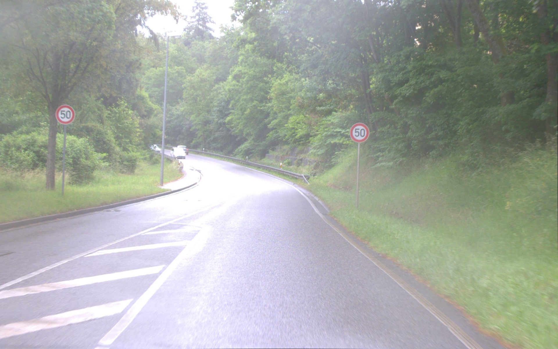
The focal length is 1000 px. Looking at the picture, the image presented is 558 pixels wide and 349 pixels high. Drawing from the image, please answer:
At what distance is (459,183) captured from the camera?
35419mm

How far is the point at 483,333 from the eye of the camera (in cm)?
894

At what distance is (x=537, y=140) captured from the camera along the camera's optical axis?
1176 inches

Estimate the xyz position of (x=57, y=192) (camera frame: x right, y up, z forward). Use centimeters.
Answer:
(-705, -69, 3204)

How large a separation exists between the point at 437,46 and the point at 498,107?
62.3ft

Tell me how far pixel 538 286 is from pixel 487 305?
1.20 m

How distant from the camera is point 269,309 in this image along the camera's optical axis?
10.2 m

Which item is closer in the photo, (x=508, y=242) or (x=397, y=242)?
(x=397, y=242)

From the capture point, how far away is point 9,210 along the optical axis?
2370 cm

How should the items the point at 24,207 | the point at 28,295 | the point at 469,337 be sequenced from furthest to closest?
the point at 24,207 → the point at 28,295 → the point at 469,337

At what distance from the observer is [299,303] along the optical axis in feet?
35.4

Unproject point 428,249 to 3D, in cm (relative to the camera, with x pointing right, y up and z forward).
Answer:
(227, -118, 1494)

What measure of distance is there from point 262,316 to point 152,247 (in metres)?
7.76

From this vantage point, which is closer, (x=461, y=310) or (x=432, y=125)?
(x=461, y=310)

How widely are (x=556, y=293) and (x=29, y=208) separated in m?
16.9

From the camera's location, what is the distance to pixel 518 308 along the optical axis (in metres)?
9.35

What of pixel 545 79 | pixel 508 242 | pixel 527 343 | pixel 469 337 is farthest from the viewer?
pixel 545 79

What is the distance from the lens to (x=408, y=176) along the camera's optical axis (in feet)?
152

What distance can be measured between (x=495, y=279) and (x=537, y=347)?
3.51m

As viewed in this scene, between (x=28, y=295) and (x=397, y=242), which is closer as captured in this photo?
(x=28, y=295)

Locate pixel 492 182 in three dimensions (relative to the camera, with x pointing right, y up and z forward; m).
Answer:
(5.98, -0.31, 27.69)

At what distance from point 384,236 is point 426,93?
77.2 ft

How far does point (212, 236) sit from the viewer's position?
20247mm
